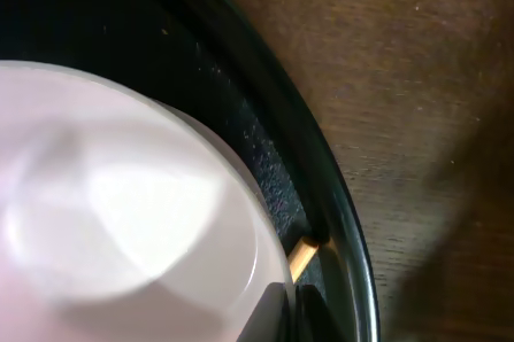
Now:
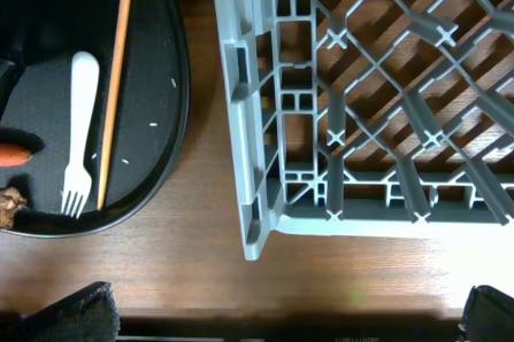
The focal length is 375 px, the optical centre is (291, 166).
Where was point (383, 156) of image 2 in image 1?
out of view
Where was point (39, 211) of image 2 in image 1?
out of view
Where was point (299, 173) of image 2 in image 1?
out of view
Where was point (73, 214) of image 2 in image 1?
out of view
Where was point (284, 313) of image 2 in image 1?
out of view
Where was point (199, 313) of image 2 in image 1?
out of view
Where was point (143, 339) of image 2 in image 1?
out of view
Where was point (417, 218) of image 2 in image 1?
out of view
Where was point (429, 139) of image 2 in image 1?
out of view
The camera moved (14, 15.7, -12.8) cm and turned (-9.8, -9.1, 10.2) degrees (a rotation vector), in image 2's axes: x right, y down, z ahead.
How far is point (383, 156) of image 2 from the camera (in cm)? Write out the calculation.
In image 1: out of view, so can't triangulate
Depth by eye ~ 31.4 cm
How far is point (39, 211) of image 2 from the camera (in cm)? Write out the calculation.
In image 1: out of view, so can't triangulate
Depth by eye ~ 38.1 cm
